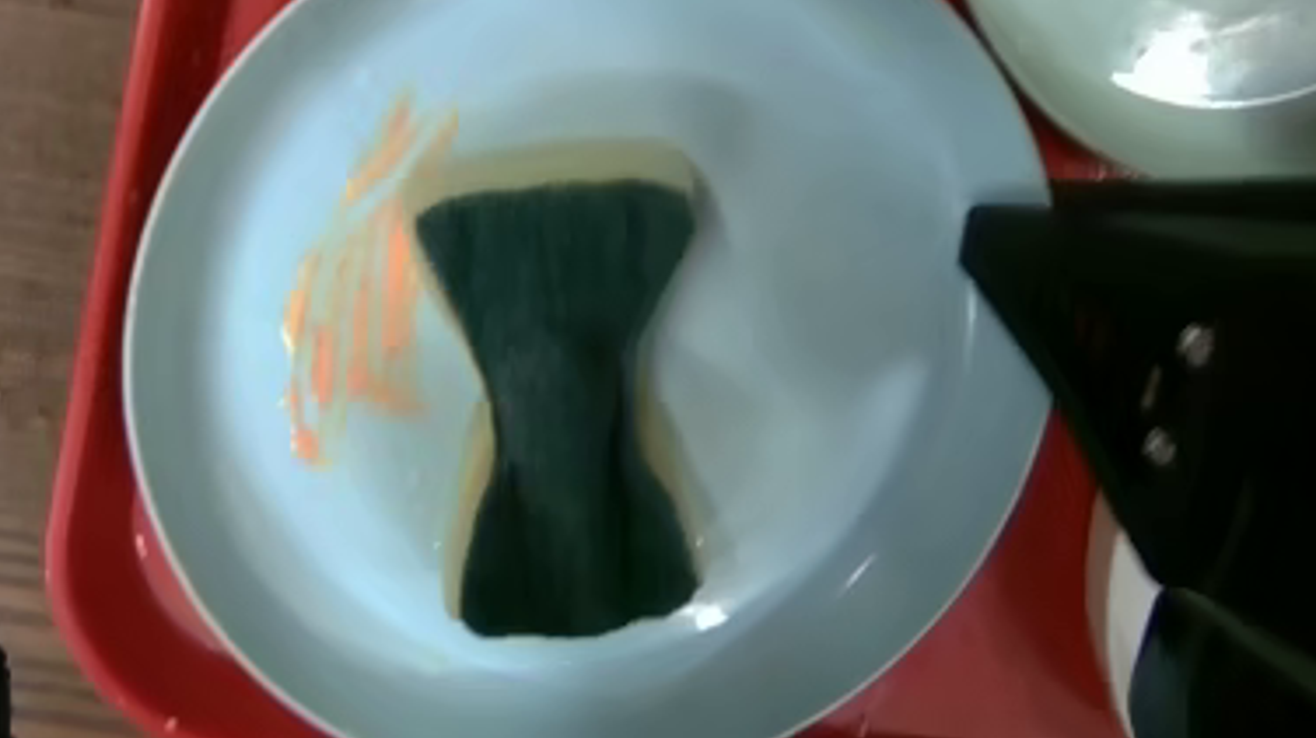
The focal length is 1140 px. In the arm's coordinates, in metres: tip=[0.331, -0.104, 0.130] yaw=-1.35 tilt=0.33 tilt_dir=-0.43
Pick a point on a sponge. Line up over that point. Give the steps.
Sponge: pixel (551, 229)
Spot straight below the gripper: (427, 292)
Offset right in the picture ≈ 0.020 m
Offset up in the picture ≈ 0.017 m
Picture right, in the arm's axes = (cos(yaw), sin(yaw)) = (cos(-1.35), sin(-1.35)) = (0.219, -0.976)
Picture up, in the arm's axes = (-sin(yaw), cos(yaw)) = (0.976, 0.219)
Move = offset right × picture right + offset up × picture up = 0.020 × (0.219, -0.976) + 0.017 × (0.976, 0.219) = (0.021, -0.016) m
Goal = tip + move = (0.331, -0.104) + (0.021, -0.016) = (0.352, -0.120) m
Length of the move = √(0.021² + (-0.016)²) = 0.026 m
Lined up before the move (within 0.02 m)? 0.026 ≥ 0.02, so no
